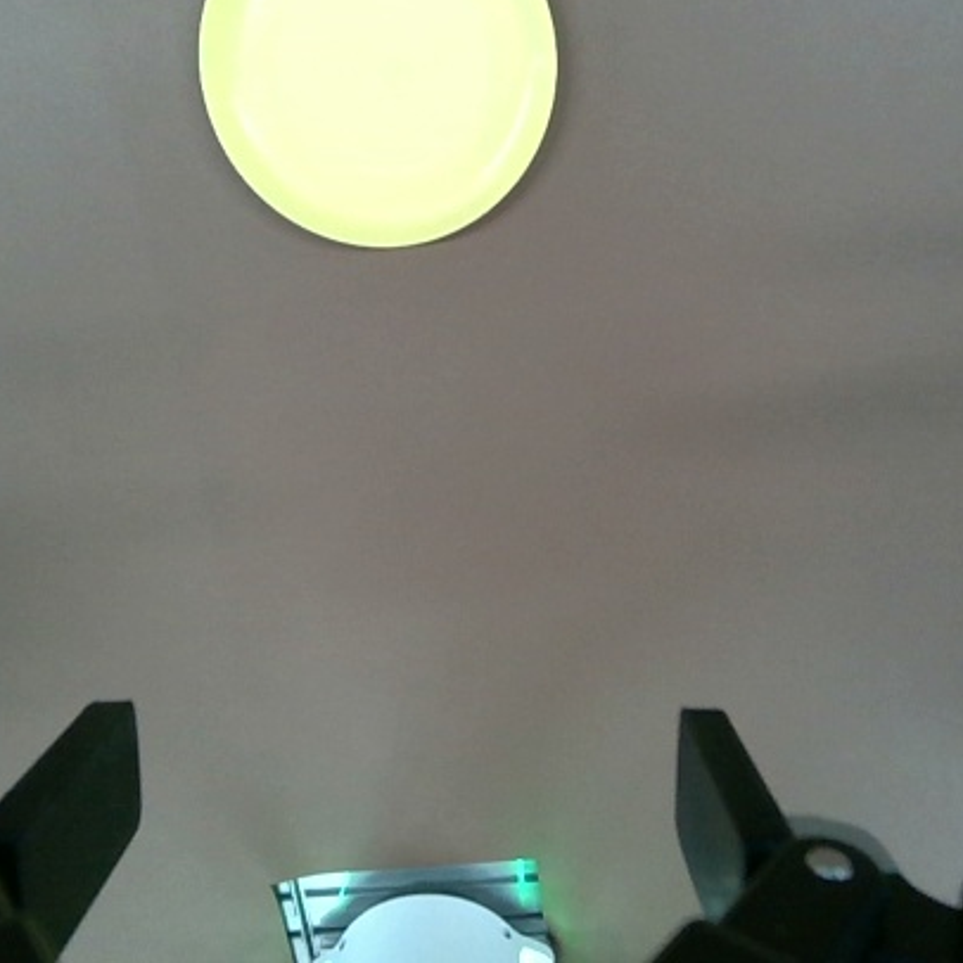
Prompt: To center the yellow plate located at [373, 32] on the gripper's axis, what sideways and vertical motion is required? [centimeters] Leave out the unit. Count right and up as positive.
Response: -4.0, 21.2

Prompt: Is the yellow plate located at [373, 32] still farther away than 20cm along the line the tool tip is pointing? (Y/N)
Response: Y.

